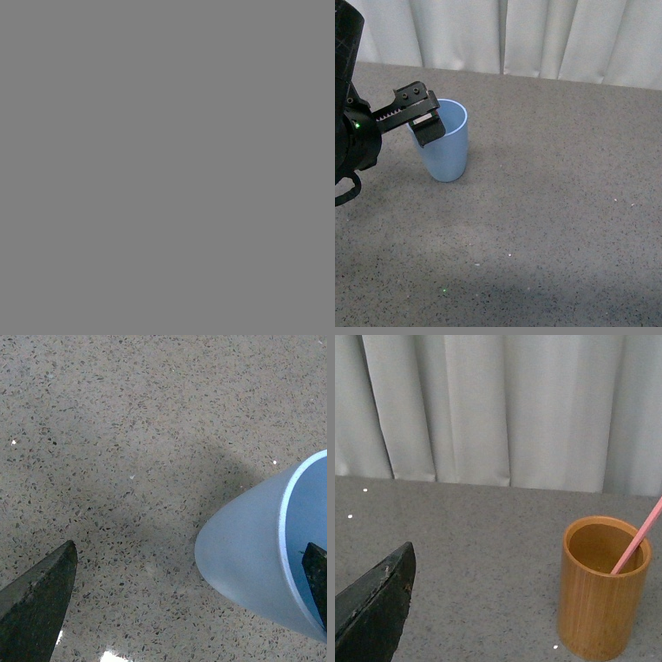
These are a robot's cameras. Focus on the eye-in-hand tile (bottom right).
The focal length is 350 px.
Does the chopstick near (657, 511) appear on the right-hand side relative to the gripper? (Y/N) Y
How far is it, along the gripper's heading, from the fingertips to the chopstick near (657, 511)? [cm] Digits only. 17.9
